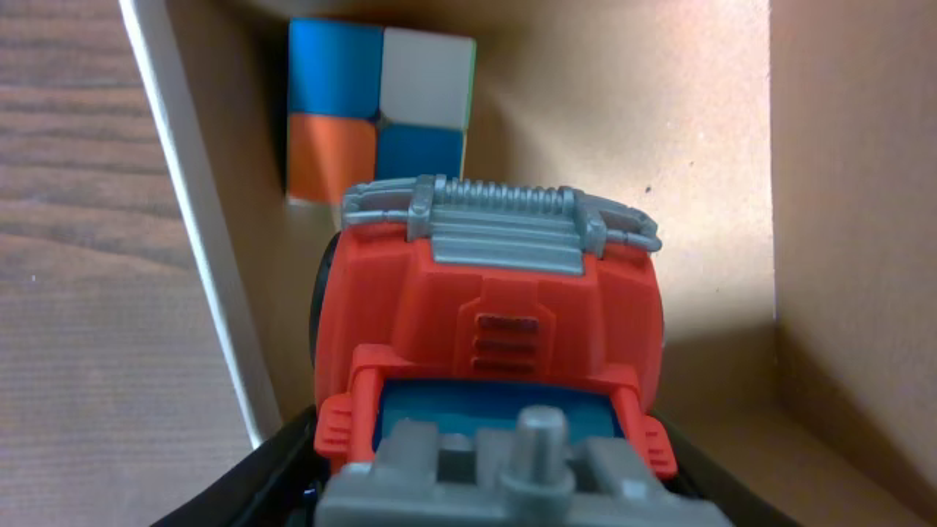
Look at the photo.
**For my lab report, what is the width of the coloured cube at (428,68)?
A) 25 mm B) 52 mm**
A

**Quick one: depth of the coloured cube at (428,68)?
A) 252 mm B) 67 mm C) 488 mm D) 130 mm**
D

